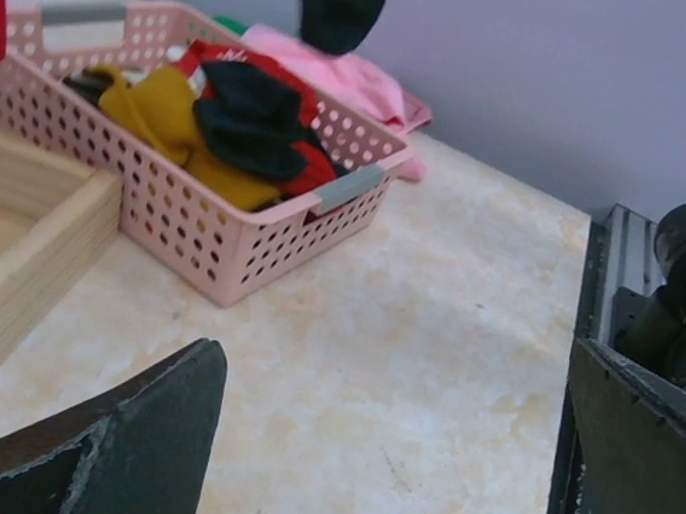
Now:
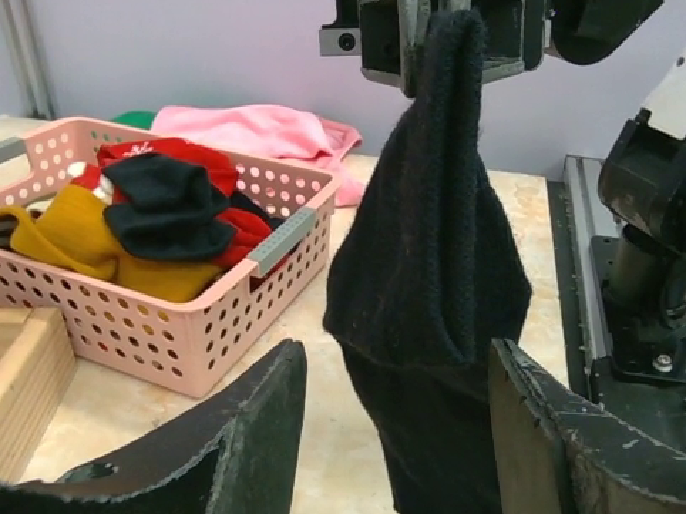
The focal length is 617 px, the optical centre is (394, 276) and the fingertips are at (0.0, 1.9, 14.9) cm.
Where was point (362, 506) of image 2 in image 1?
[346, 456]
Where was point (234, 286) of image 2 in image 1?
[293, 214]
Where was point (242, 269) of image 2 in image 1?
[306, 201]
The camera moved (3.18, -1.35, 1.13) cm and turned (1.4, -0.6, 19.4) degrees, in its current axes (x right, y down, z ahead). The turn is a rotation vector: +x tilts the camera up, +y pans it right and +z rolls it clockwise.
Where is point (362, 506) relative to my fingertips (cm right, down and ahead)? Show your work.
Match in image 1: (346, 456)
Lens distortion: small
Corrected for the turn = (346, 456) rotated by (-1.4, 0.6, -19.4) degrees = (418, 477)
Disparity in x = 418 - 362 = 56 px
Pixels from centre = 418 - 394 = 24 px
Depth = (focal length * move right - pixels from centre * move ahead) / disparity = (617 * 3.18 - 24 * 1.13) / 56 = (1962.06 - 27.12) / 56 = 1934.94 / 56 = 34.6 cm
Right of the camera = (x - centre x) * depth / focal length = (362 - 394) * 34.6 / 617 = -1.8 cm
Down from the camera = (y - centre y) * depth / focal length = (506 - 276) * 34.6 / 617 = 12.9 cm
From the fingertips = (right, down, depth) - fingertips = (-1.8, 12.9, 34.6) - (0.0, 1.9, 14.9) = (-1.8, 11.0, 19.7) cm
Between the fingers? no
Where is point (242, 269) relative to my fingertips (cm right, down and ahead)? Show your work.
Match in image 1: (306, 201)
Lens distortion: small
Corrected for the turn = (306, 201) rotated by (-1.4, 0.6, -19.4) degrees = (295, 248)
Disparity in x = 295 - 242 = 53 px
Pixels from centre = 295 - 394 = -99 px
Depth = (focal length * move right - pixels from centre * move ahead) / disparity = (617 * 3.18 - (-99) * 1.13) / 53 = (1962.06 - (-111.87)) / 53 = 2073.93 / 53 = 39.1 cm
Right of the camera = (x - centre x) * depth / focal length = (242 - 394) * 39.1 / 617 = -9.6 cm
Down from the camera = (y - centre y) * depth / focal length = (269 - 276) * 39.1 / 617 = -0.4 cm
From the fingertips = (right, down, depth) - fingertips = (-9.6, -0.4, 39.1) - (0.0, 1.9, 14.9) = (-9.6, -2.3, 24.2) cm
Between the fingers? no
